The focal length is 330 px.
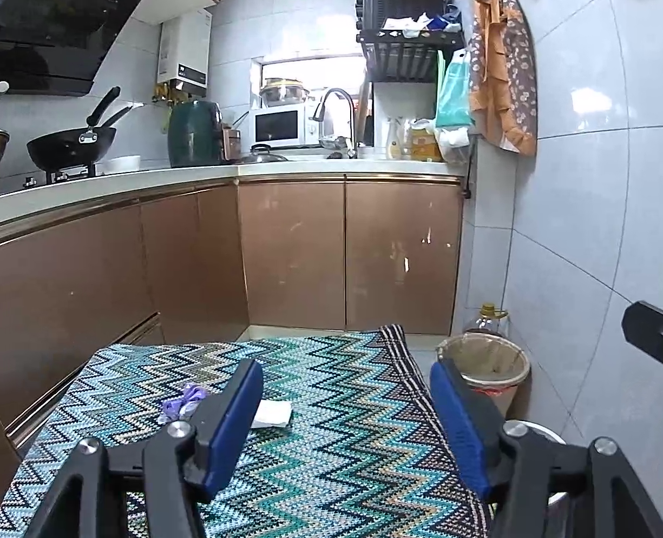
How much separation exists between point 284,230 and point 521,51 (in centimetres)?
107.0

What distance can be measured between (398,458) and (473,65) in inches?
39.74

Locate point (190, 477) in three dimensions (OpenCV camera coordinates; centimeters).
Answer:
(-3.4, 4.8, 6.1)

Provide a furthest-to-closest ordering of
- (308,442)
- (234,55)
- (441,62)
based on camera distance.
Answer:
(234,55), (441,62), (308,442)

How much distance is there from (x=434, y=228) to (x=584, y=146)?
0.722 m

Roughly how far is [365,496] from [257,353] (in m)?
0.325

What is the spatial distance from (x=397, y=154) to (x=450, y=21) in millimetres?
757

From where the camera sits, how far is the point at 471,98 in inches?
32.20

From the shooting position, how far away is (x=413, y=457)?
32.6 centimetres

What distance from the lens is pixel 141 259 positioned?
2.491 ft

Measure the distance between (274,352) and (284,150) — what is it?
140.7 cm

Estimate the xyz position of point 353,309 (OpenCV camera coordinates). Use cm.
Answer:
(9.0, 16.9, 137.5)

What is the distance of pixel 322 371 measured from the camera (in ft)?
1.662

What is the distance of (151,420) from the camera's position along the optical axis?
37.5 cm

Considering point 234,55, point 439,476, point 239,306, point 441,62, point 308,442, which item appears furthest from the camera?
point 234,55

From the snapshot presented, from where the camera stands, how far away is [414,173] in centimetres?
116.4

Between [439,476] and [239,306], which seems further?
[239,306]

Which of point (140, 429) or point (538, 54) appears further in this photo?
point (538, 54)

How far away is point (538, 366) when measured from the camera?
0.732m

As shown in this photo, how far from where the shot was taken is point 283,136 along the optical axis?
1701 mm

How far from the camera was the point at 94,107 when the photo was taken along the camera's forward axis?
1.008m

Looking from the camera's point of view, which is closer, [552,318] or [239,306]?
[552,318]

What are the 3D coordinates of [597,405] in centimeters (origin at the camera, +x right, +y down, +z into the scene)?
(50.1, 25.9, 43.9)
